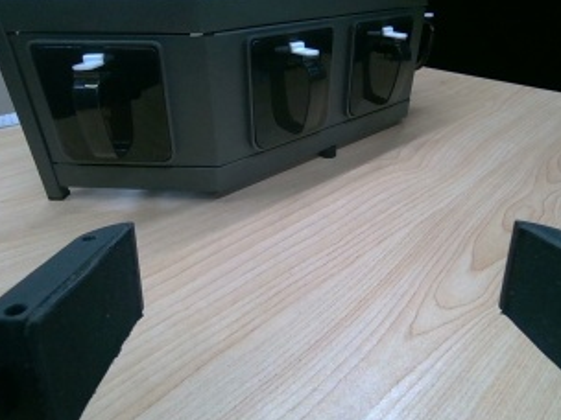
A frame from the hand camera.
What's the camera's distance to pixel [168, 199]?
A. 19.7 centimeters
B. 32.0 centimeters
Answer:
B. 32.0 centimeters
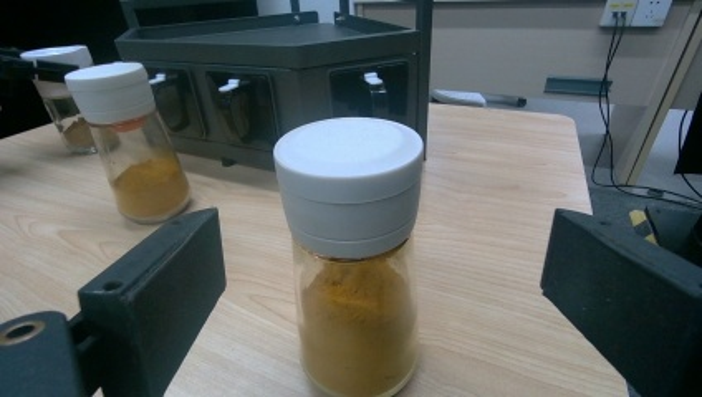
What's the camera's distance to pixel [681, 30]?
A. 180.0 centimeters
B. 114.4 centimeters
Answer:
B. 114.4 centimeters
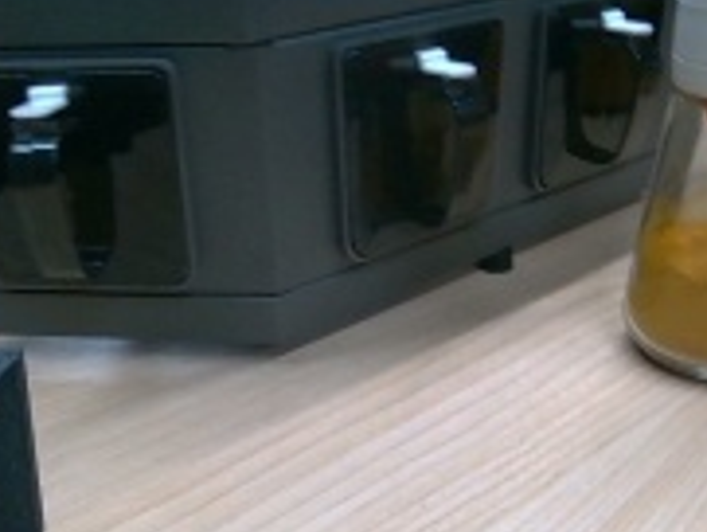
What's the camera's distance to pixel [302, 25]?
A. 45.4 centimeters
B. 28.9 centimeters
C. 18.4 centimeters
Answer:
B. 28.9 centimeters
